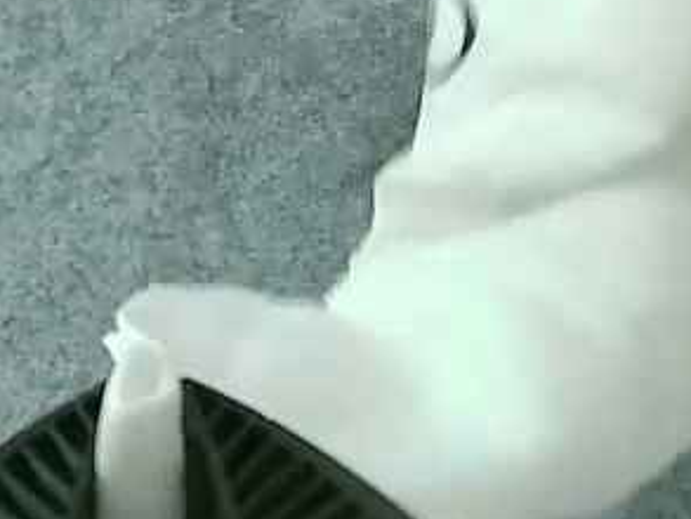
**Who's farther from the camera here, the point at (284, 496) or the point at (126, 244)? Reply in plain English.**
Out of the point at (284, 496) and the point at (126, 244), the one further from the camera is the point at (126, 244).

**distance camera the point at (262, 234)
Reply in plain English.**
The camera is separated from the point at (262, 234) by 30.5 cm.

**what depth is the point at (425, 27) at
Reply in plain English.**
The scene depth at the point at (425, 27) is 30.9 cm.

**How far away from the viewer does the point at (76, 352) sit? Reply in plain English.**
From where the picture was taken, the point at (76, 352) is about 30.6 cm away.

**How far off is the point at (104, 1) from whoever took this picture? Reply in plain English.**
From the viewpoint of this photo, the point at (104, 1) is 32.3 cm away.

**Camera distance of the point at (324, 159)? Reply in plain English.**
The range from the camera to the point at (324, 159) is 30.7 cm.

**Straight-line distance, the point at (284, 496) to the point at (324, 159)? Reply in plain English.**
The distance of the point at (284, 496) from the point at (324, 159) is about 20.4 cm.

